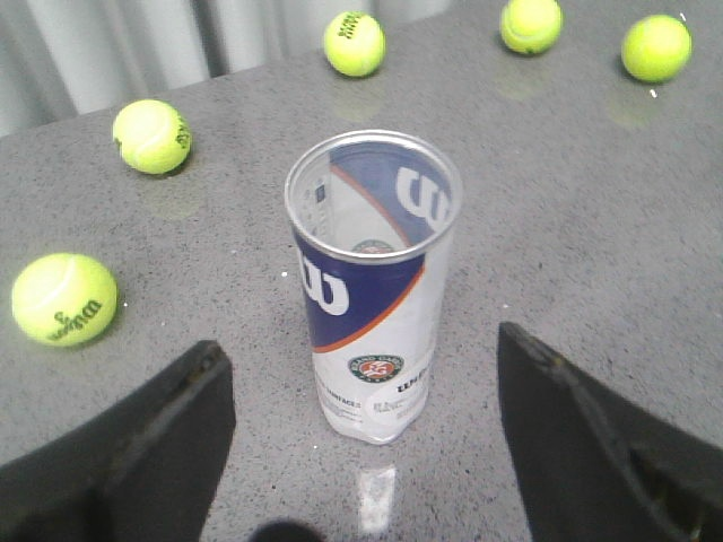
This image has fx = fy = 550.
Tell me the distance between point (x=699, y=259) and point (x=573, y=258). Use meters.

Just about 0.104 meters.

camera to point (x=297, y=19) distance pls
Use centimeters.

The camera is 66.8 centimeters from point (x=297, y=19).

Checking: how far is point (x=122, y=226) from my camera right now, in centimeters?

49.9 centimeters.

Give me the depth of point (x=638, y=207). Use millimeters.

About 505 millimeters.

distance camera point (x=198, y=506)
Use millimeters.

96 millimeters or so.

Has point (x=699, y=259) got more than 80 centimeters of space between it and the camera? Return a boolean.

False

